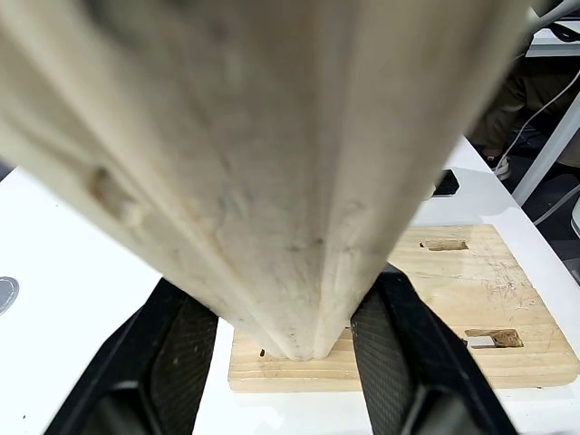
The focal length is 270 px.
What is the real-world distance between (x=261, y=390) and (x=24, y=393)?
18.4cm

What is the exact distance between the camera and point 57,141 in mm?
38

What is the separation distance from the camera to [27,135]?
37 mm

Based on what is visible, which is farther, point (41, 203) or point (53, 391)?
point (41, 203)

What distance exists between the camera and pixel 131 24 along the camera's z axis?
30 mm

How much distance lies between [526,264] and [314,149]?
319 mm

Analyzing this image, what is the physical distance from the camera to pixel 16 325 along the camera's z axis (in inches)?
9.38

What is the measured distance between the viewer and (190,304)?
2.59 inches

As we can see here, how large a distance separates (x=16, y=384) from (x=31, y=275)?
110 millimetres

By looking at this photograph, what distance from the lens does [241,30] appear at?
1.21 inches

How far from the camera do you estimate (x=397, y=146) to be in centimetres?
4.2

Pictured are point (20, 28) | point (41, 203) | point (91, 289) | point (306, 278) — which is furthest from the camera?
point (41, 203)

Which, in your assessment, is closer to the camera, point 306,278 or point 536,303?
point 306,278

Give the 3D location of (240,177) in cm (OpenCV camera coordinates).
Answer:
(-0.8, -0.9, 4.3)

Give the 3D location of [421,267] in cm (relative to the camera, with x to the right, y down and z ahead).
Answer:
(10.8, 2.5, 22.4)

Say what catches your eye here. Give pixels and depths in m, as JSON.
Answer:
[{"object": "leg", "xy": [273, 135], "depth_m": 0.039}]

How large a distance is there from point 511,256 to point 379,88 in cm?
25.9

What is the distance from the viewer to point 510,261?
22.3 centimetres
